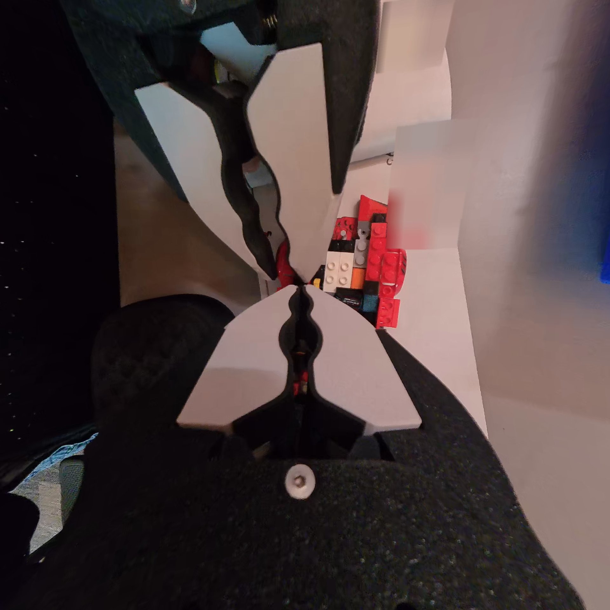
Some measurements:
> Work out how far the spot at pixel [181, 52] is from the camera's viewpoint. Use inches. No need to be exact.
3in
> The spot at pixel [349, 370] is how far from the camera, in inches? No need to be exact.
3in
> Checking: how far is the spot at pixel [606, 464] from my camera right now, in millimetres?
137mm
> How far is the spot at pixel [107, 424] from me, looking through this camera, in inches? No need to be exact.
7in
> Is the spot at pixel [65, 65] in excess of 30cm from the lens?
no
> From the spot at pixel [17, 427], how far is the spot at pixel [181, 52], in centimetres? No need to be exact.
24cm
